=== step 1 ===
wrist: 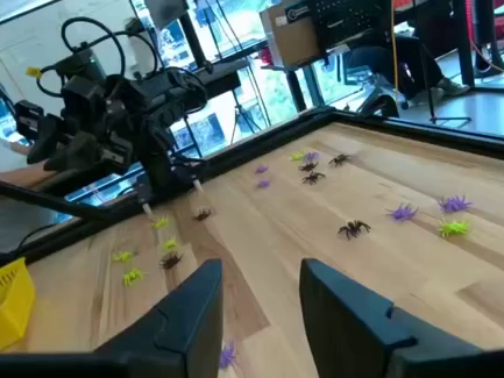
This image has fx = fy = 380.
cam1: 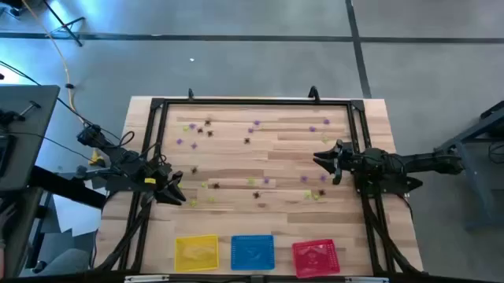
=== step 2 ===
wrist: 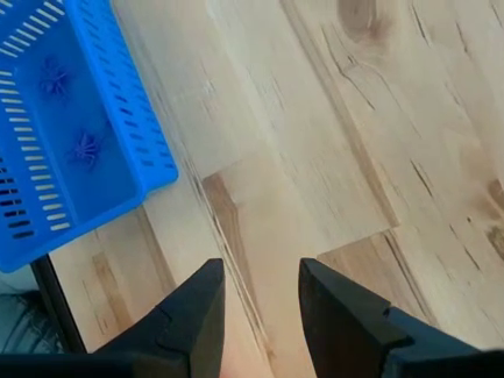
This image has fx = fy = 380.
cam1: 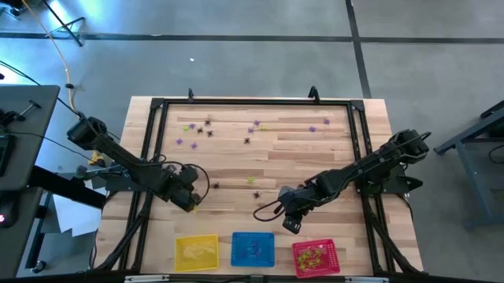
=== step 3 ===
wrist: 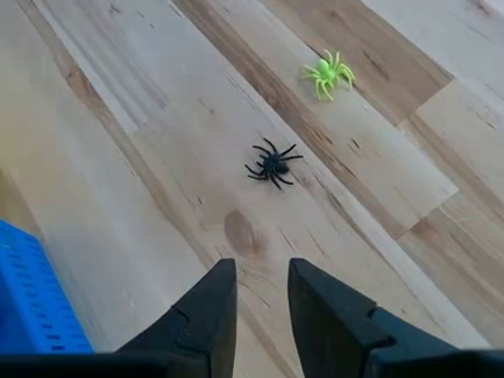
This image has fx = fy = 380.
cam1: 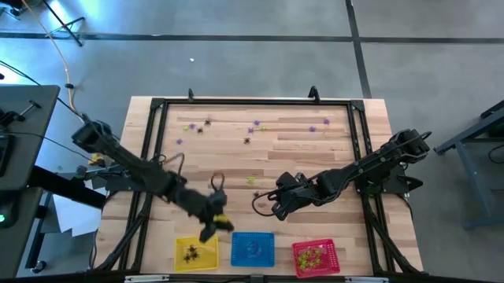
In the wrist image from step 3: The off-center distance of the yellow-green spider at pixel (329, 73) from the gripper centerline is 2 inches to the right.
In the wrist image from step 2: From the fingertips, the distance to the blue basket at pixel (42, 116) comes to 9 inches.
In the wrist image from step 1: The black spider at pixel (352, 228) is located 13 inches from the end effector's fingertips.
